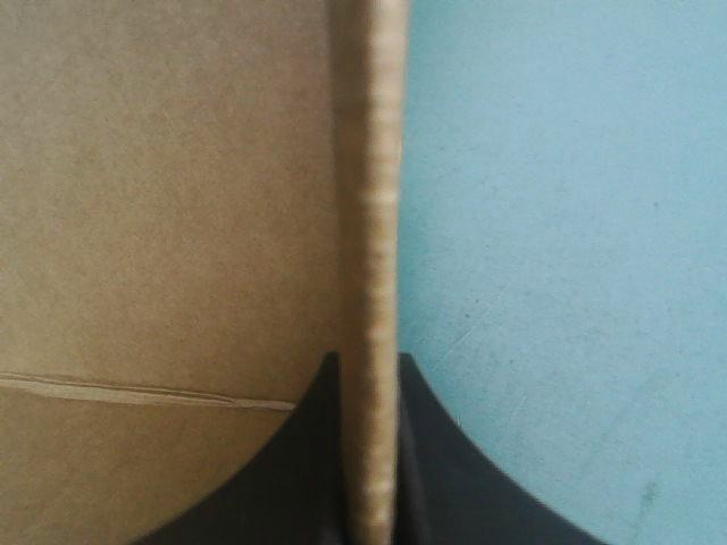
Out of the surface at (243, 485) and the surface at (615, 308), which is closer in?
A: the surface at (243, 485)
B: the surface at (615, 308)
A

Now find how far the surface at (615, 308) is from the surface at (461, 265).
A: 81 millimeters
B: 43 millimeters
A

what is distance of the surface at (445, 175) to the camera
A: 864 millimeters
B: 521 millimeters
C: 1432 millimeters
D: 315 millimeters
D

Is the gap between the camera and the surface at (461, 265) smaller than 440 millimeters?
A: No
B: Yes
B

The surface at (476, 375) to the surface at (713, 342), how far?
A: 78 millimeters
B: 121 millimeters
B

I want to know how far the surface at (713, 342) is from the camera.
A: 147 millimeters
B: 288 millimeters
B

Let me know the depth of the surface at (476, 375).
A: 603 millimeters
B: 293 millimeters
B

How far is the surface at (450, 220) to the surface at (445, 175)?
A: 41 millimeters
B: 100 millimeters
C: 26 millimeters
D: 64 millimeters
C

